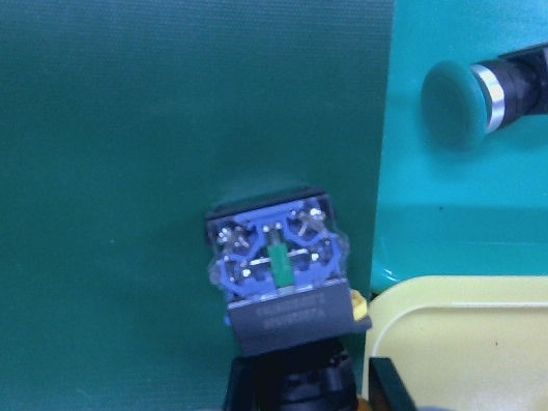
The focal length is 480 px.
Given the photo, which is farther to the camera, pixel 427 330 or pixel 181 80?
pixel 427 330

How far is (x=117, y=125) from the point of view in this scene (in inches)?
5.40

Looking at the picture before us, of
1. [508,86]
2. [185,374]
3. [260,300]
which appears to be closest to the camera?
[260,300]

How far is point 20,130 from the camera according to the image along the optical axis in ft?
0.44

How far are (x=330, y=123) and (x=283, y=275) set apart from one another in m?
0.05

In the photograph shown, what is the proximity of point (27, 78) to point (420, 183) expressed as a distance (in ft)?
0.56

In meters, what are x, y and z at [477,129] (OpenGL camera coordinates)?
(0.080, 0.030, -0.190)

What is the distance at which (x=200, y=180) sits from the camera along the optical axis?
144 millimetres

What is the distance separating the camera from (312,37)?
0.464ft

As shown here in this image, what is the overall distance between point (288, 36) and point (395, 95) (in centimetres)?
9.6

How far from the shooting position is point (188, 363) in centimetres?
15.3

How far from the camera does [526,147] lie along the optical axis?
9.30 inches

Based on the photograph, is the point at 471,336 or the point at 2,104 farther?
the point at 471,336

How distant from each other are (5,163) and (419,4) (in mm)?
179

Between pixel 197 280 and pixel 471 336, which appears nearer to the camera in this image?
pixel 197 280

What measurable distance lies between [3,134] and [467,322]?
0.22 meters

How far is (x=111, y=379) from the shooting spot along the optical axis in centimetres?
15.0

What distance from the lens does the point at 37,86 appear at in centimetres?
13.2

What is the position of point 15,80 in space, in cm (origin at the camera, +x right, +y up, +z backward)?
(-7.0, 3.4, -13.1)

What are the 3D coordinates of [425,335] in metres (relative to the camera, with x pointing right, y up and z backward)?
(0.077, -0.066, -0.243)

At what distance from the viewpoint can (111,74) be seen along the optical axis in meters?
0.13

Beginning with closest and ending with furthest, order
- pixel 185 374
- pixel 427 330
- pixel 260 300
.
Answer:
1. pixel 260 300
2. pixel 185 374
3. pixel 427 330

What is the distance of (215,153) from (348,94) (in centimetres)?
4.4
